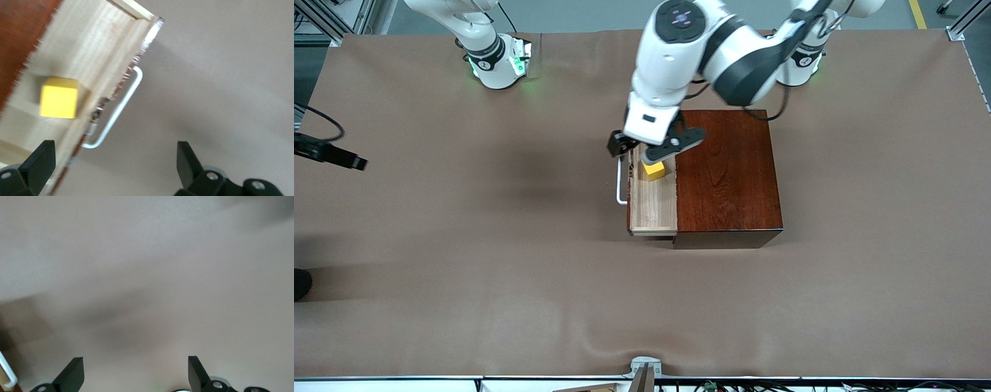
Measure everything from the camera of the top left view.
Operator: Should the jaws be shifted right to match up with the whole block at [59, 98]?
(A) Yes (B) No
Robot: B
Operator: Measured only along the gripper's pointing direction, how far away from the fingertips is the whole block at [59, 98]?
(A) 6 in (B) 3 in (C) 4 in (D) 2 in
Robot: A
